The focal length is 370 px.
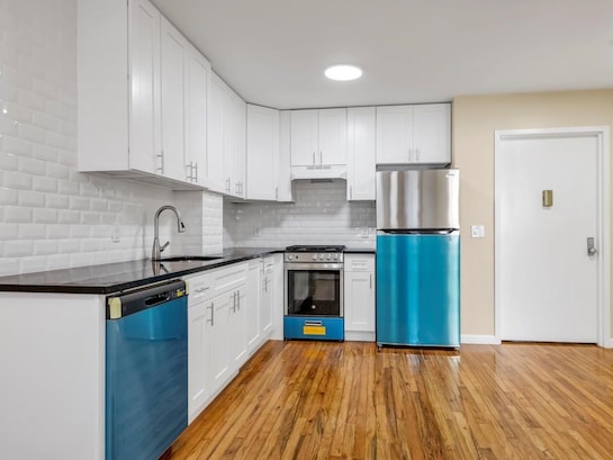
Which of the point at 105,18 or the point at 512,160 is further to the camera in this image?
the point at 512,160

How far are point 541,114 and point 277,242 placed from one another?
3054mm

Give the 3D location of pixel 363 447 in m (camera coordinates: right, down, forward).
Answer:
(0.30, 1.13, 1.90)

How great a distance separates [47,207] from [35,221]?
0.10m

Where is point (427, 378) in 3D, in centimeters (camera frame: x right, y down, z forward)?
(93, 113, 277)

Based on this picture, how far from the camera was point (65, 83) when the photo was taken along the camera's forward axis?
6.62 ft

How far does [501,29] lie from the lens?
2385mm

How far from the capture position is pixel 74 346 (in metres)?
1.40

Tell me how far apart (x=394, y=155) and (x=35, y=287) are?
3305mm

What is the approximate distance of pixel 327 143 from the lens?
400cm

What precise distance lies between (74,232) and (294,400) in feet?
5.53

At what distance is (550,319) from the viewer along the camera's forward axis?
11.7ft

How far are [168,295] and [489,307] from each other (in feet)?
10.0

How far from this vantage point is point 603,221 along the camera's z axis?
3.41 m

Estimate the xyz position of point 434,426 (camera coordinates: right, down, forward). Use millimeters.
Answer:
(737, 1130, 2077)

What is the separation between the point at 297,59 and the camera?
9.32 feet

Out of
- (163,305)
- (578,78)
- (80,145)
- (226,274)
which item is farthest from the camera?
(578,78)

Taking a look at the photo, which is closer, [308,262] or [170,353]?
[170,353]

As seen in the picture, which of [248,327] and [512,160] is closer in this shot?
[248,327]

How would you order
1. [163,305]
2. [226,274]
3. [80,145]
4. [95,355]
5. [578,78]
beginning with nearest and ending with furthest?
1. [95,355]
2. [163,305]
3. [80,145]
4. [226,274]
5. [578,78]

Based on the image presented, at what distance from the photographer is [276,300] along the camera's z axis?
3768mm

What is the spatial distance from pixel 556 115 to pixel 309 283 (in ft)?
9.56

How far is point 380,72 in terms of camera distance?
10.1 ft
